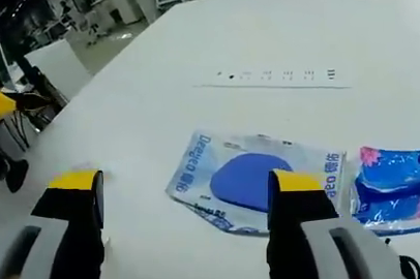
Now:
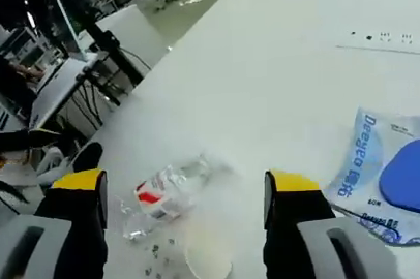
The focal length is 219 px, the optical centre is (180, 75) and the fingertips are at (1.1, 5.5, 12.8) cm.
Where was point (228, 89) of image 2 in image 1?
[119, 118]
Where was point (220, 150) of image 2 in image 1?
[108, 161]
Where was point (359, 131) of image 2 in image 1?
[193, 146]
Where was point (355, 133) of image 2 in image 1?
[189, 147]
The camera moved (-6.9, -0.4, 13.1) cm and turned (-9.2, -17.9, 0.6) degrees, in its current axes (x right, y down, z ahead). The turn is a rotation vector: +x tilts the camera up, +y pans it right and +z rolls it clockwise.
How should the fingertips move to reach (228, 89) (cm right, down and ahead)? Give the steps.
Same point in image 1: (119, 118)
Lens distortion: too large to triangulate
Estimated depth ≈ 37.5 cm
Right of the camera = (x − centre x) × depth ÷ focal length = (228 − 180) × 37.5 ÷ 219 = 8.2 cm
Down from the camera = (y − centre y) × depth ÷ focal length = (89 − 75) × 37.5 ÷ 219 = 2.4 cm
From the fingertips = (right, down, depth) − fingertips = (8.2, 2.4, 37.5) − (1.1, 5.5, 12.8) = (7.1, -3.1, 24.7) cm
Would the fingertips close on that exact spot? no
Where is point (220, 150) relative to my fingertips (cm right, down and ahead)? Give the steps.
Same point in image 1: (108, 161)
Lens distortion: too large to triangulate
Estimated depth ≈ 28.8 cm
Right of the camera ≈ 5.5 cm
Down from the camera ≈ 10.5 cm
From the fingertips = (right, down, depth) − fingertips = (5.5, 10.5, 28.8) − (1.1, 5.5, 12.8) = (4.4, 5.0, 16.0) cm
Would the fingertips close on that exact spot? no
